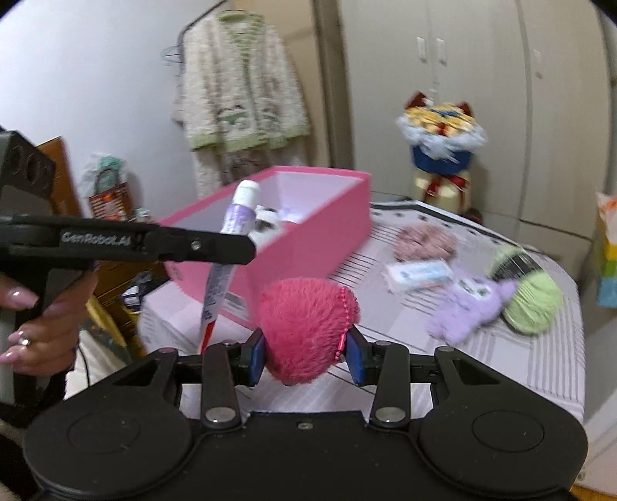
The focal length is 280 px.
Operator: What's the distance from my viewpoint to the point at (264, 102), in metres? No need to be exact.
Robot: 1.11m
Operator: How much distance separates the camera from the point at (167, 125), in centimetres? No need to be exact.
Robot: 140cm
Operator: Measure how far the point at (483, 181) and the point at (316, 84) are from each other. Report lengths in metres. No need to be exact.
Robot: 0.86m
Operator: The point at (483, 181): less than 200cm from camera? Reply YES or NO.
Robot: YES
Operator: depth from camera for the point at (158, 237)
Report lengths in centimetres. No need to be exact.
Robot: 12cm
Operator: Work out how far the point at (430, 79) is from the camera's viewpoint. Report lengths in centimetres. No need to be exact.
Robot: 81cm
